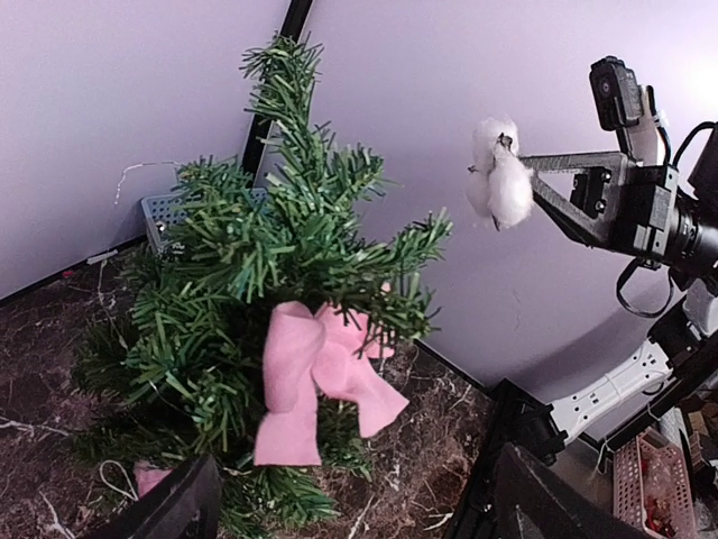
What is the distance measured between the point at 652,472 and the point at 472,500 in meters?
0.447

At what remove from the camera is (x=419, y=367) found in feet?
2.220

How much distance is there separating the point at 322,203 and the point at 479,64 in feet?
1.714

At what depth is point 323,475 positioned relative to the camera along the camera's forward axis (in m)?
0.459

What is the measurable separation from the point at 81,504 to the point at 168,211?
52.5 centimetres

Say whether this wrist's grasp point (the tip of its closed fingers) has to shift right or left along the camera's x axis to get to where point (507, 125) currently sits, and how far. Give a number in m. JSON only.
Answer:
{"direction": "right", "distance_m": 0.096}

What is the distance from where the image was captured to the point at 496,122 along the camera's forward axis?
0.706 feet

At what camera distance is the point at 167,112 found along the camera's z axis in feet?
1.877

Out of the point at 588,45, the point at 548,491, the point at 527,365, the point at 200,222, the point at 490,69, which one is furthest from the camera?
the point at 527,365

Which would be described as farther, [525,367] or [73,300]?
[525,367]

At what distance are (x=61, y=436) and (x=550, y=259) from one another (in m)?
0.778

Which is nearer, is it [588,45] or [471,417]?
[588,45]

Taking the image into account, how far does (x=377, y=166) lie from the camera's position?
0.184m

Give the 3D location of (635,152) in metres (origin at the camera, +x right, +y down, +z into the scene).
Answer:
(0.209, -0.087, 0.218)

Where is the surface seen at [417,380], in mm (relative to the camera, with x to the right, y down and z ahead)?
(120, 192, 653)

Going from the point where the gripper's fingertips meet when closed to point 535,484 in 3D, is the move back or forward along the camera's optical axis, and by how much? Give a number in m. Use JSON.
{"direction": "back", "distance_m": 0.023}

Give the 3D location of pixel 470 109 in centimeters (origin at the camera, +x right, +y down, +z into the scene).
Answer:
(20.1, -26.7, 57.9)

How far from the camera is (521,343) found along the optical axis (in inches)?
27.10

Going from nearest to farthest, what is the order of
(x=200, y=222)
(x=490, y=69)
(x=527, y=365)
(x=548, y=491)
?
(x=548, y=491), (x=200, y=222), (x=490, y=69), (x=527, y=365)

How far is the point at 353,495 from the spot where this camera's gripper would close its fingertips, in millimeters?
432

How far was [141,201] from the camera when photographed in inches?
24.17

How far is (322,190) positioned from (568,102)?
1.705ft

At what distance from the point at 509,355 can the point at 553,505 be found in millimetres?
717

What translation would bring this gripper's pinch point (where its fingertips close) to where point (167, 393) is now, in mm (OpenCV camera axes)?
(-85, 2, 63)

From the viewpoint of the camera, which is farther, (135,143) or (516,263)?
(516,263)

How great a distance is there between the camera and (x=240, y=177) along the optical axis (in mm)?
169

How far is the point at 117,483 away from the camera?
0.596ft
